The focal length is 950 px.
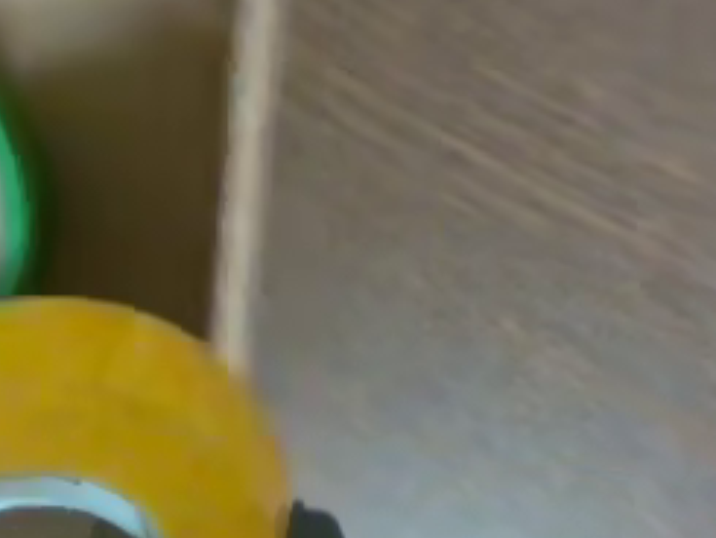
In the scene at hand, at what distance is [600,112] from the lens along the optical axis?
0.860 feet

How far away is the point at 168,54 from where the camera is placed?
0.792 feet

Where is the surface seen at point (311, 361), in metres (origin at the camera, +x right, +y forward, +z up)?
(-0.013, 0.255, -0.024)

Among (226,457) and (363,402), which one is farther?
(363,402)

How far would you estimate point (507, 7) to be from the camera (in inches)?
10.06

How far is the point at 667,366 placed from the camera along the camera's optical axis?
27.1 centimetres

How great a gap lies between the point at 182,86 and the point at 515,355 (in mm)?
114

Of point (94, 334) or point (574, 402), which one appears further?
point (574, 402)

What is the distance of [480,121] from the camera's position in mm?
257

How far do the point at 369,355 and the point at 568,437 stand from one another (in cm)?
5.8

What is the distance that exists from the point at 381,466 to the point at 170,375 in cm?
17.8

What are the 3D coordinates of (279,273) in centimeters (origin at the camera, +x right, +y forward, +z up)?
(-2.2, 25.2, -0.1)

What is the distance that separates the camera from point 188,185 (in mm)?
246

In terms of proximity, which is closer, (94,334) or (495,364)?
(94,334)

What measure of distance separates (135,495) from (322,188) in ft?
0.568

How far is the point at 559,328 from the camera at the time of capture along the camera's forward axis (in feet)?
0.871

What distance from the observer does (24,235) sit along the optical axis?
213 millimetres
